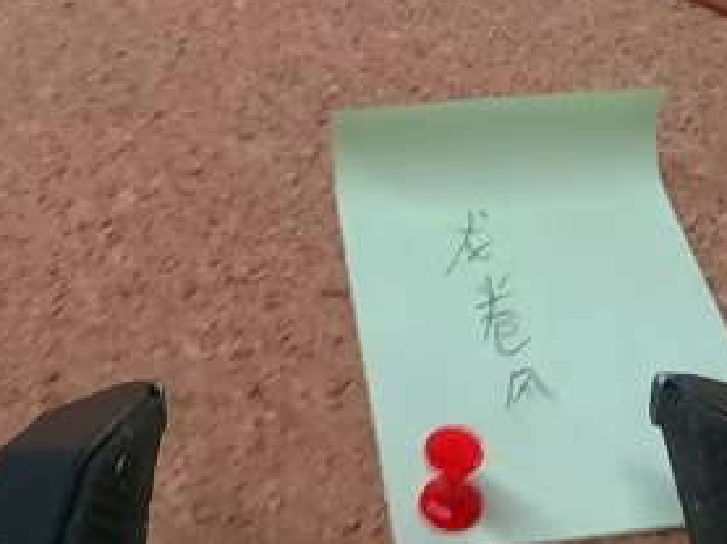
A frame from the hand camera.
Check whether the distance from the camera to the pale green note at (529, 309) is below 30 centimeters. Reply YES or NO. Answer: YES.
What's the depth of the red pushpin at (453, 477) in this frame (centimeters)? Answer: Close to 12.2 centimeters.
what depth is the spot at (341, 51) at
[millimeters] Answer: That's 190 millimeters.
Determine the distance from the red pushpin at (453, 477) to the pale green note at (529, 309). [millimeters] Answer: They're about 36 millimeters apart.
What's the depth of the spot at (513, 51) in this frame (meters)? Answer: 0.191 meters.
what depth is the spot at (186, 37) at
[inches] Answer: Close to 7.5 inches.
